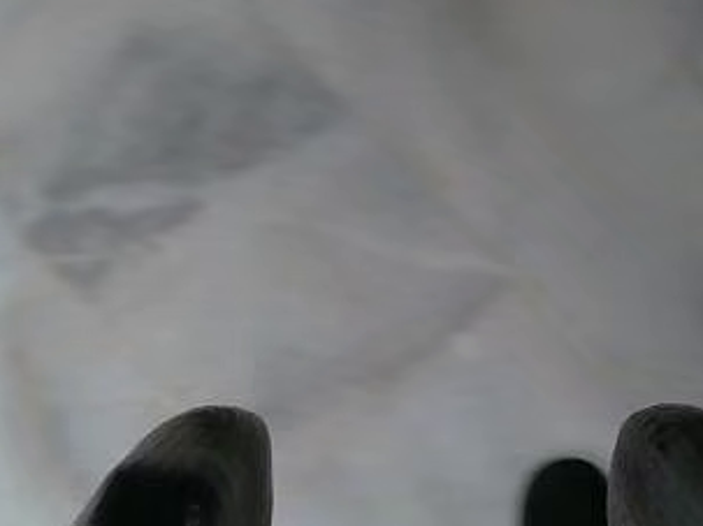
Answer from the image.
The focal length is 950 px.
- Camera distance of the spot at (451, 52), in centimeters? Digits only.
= 78
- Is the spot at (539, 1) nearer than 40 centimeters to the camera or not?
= nope
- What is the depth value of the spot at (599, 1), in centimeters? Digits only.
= 80
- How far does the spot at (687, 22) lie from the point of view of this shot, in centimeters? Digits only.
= 81
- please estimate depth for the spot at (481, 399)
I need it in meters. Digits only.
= 0.68
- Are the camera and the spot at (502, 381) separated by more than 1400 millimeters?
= nope
